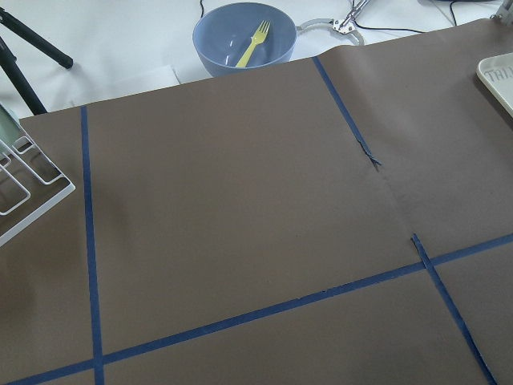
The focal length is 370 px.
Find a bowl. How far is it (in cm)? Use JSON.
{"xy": [223, 32], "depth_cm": 74.8}
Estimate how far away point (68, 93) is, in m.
0.76
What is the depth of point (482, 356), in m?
0.40
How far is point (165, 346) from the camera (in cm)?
41.5
